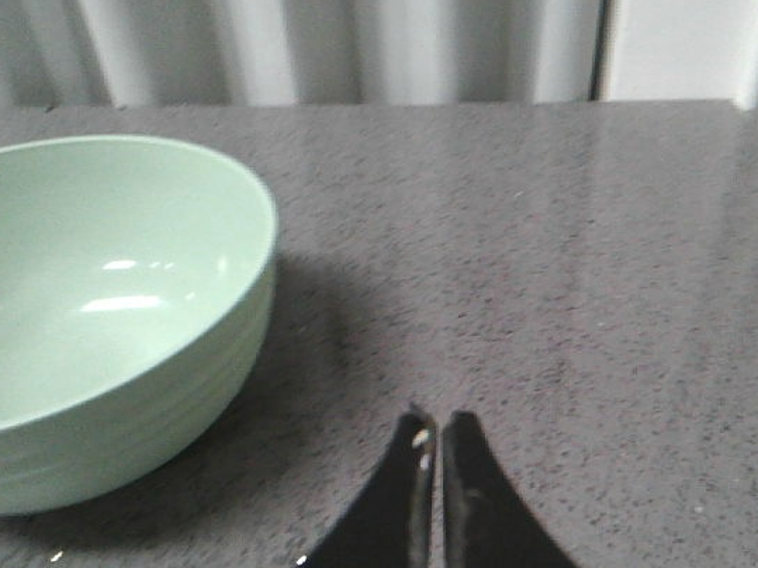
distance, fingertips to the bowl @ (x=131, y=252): 31.0 centimetres
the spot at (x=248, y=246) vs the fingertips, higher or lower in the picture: higher
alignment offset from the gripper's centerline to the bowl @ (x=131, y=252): left: 16.4 centimetres; down: 5.0 centimetres
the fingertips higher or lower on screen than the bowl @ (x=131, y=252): lower
